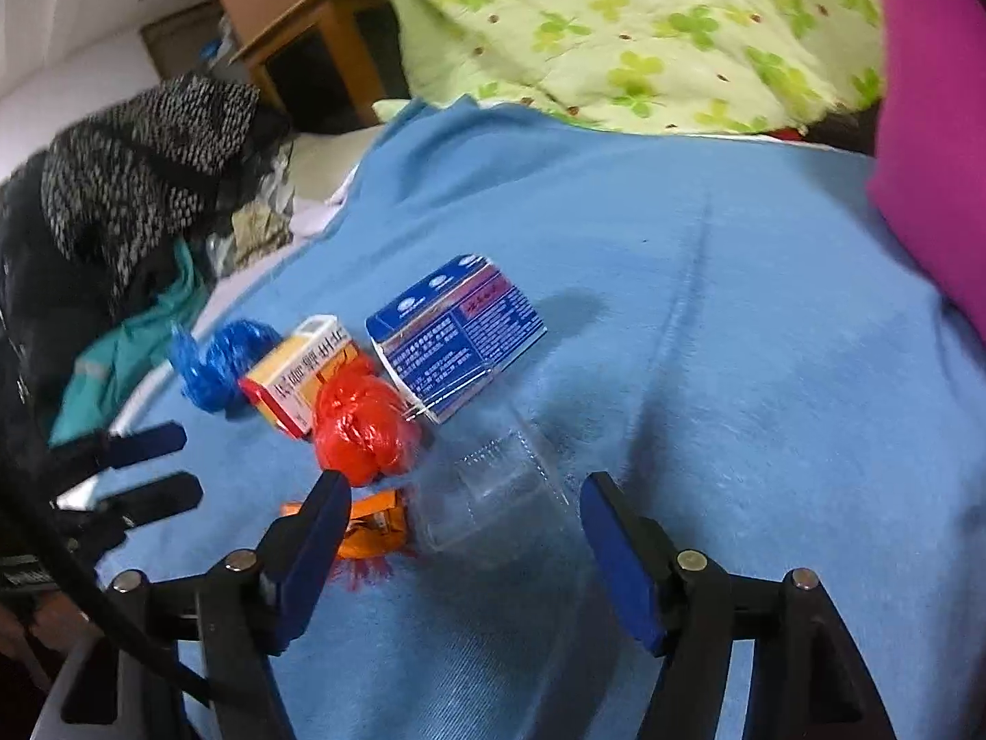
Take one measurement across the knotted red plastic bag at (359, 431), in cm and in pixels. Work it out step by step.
Actual size ≈ 5.4 cm
Edge pixels: (320, 465), (401, 396)
Size in the image = √((401 − 320)² + (465 − 396)²) = 106 px
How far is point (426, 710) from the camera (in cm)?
12.7
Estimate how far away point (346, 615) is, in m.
0.172
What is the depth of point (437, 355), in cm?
23.0
